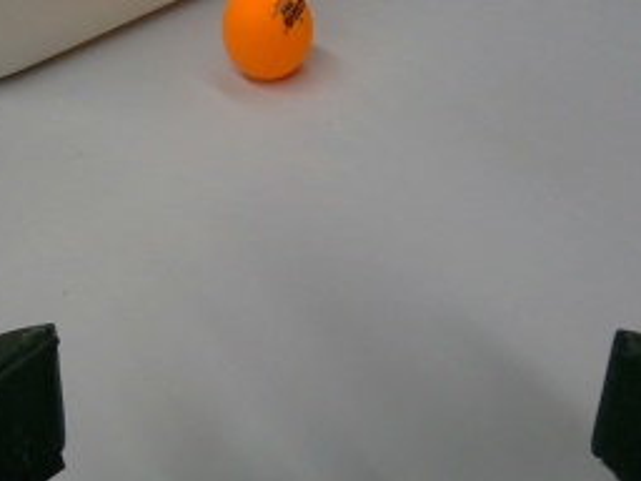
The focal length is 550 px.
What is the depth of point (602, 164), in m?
0.202
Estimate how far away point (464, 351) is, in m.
0.161
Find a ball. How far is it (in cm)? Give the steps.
Pixel: (269, 36)
Edge pixels: (224, 41), (311, 41)
Apparent span = 311 − 224 = 87 px
True span ≈ 3.8 cm
Depth = focal length × true span ÷ apparent span = 550 × 3.8 ÷ 87 = 24.0 cm
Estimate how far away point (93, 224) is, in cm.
20.5
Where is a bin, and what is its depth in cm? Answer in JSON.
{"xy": [6, 31], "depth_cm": 24.6}
